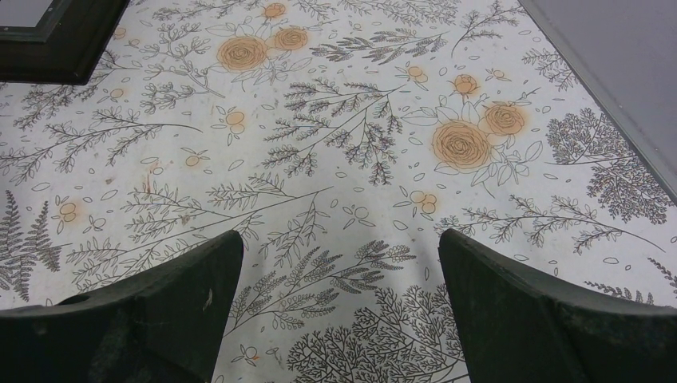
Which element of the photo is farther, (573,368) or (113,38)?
(113,38)

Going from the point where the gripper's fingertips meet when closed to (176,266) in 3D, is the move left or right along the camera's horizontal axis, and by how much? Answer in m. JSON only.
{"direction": "left", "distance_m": 0.047}

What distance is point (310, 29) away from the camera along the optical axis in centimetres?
28.4

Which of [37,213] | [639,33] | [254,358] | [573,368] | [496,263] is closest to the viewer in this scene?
[573,368]

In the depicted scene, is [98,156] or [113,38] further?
[113,38]

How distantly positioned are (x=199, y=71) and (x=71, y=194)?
12.2cm

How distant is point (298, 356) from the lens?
0.570ft

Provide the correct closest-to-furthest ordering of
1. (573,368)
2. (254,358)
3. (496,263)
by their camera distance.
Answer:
(573,368)
(496,263)
(254,358)

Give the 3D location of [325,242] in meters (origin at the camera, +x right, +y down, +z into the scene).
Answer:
(-0.010, 0.028, 0.201)

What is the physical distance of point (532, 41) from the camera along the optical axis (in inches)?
10.97

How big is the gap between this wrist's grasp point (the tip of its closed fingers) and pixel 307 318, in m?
0.06

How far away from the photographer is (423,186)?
0.716ft

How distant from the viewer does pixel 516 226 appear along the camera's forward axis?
0.21 m

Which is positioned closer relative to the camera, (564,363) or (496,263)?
(564,363)

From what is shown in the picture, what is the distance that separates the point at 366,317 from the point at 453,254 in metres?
0.07

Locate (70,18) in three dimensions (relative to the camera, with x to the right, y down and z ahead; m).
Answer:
(-0.191, -0.125, 0.241)

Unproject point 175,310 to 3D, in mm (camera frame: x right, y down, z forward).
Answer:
(-44, 30, 90)

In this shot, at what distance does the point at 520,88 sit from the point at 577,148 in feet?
0.20

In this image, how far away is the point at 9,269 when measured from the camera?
0.19 meters

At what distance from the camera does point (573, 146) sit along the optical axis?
0.23 meters

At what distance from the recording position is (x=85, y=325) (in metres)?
0.06

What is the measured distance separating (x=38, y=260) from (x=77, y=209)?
0.112ft

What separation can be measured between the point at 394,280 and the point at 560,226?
108 millimetres

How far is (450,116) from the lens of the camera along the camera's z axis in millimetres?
244

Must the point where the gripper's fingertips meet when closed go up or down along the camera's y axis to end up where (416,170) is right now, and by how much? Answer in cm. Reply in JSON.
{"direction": "up", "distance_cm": 3.5}

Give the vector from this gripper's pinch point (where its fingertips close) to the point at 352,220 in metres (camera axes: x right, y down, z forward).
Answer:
(0.007, -0.003, 0.058)

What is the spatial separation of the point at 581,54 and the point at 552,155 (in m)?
0.14
